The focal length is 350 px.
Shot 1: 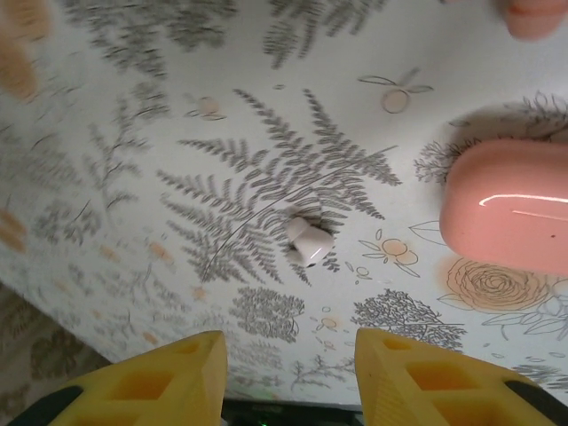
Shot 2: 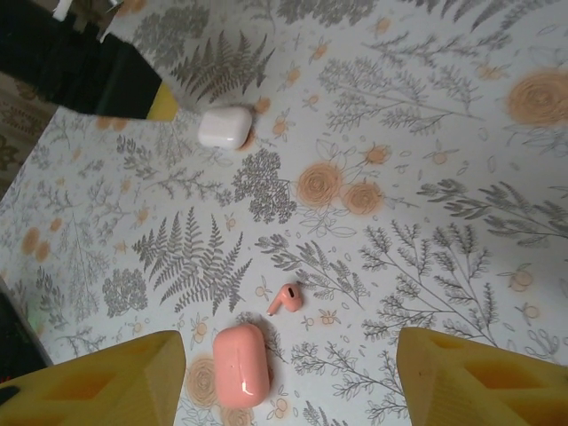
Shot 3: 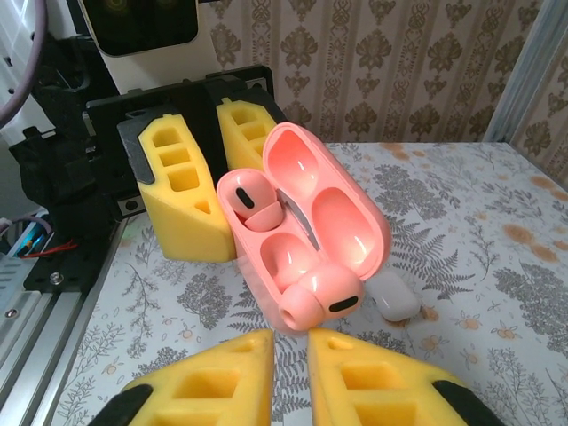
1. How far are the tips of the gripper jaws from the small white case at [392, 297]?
Roughly 11.9 inches
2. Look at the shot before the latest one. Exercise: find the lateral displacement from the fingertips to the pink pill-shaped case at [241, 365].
Left 1.3 inches
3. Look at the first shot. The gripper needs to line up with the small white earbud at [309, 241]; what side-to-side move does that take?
Right 0.4 inches
